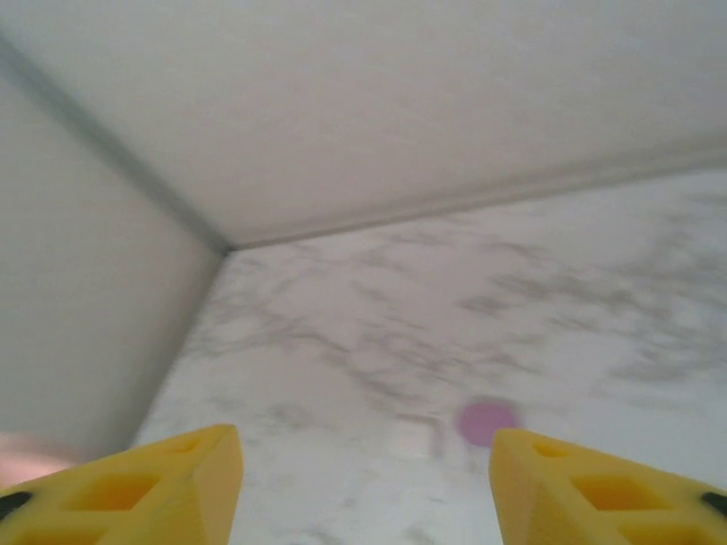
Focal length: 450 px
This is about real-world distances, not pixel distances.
The distance of the spot at pixel (456, 386) from the spot at pixel (569, 22) is about 407 mm.
Between the spot at pixel (382, 495) and the spot at pixel (310, 137), the distance is 501 mm.
From the viewpoint of this photo, the spot at pixel (382, 495) is 488 mm away.
The z-distance from the camera to the spot at pixel (53, 503) is 61 mm.
The spot at pixel (310, 137) and the spot at pixel (628, 453) differ in depth, and the closer of them is the spot at pixel (628, 453).
The distance from the camera to the spot at pixel (409, 73) is 547 mm.
The distance of the spot at pixel (628, 453) from the spot at pixel (409, 73) is about 470 mm.
